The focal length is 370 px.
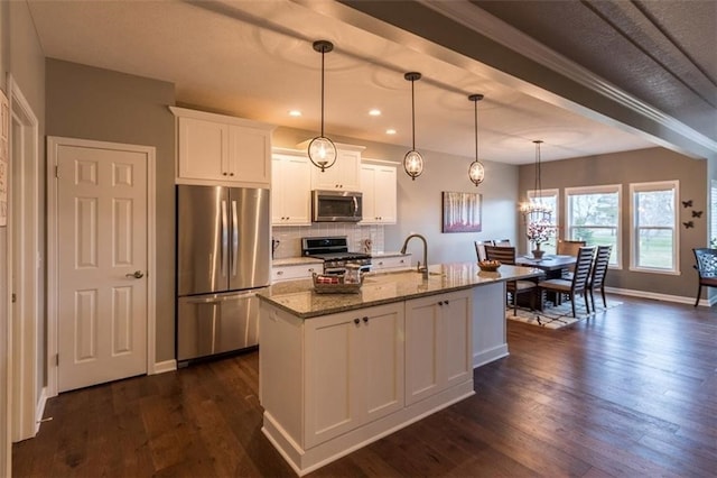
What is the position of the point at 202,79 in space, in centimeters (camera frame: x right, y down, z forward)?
(-145, -148, 343)

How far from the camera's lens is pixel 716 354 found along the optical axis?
3842 millimetres

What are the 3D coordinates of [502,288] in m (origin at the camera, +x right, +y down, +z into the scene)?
(1.47, 0.51, 3.78)

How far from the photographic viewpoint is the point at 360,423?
229 cm

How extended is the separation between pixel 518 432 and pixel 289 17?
10.2 ft

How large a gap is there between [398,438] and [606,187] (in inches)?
270

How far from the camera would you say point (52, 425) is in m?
2.55

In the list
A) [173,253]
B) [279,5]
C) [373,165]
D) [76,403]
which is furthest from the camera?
[373,165]

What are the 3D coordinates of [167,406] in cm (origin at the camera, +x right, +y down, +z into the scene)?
(-146, 128, 282)

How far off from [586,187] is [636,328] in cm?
347

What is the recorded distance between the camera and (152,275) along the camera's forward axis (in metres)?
3.39

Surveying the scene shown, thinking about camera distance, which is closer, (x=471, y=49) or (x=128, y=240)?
(x=471, y=49)

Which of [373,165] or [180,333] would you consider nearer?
[180,333]

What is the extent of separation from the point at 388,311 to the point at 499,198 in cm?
647

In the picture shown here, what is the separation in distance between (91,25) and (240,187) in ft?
5.70

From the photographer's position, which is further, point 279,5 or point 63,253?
point 63,253

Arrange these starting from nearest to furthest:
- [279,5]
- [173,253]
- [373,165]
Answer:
[279,5], [173,253], [373,165]

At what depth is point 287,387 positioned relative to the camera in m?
2.21

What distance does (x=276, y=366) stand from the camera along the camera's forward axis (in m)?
2.33

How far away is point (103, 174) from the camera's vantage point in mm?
3158

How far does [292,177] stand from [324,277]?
8.74 ft

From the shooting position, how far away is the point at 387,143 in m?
6.11

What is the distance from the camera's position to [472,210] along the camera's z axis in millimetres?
7453
